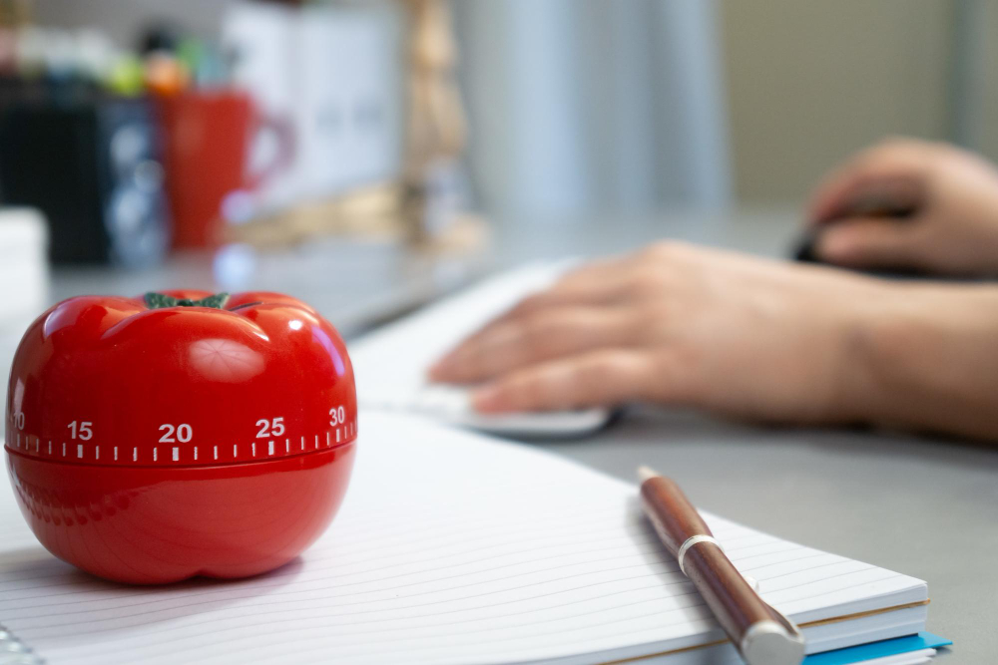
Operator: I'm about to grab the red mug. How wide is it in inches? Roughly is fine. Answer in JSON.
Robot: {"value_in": 4}
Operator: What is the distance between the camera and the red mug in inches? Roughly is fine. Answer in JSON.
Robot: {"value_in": 37}
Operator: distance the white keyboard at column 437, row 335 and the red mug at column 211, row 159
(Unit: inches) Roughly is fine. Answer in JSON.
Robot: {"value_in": 12}
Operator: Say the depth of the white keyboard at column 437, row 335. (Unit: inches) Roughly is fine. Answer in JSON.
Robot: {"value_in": 28}
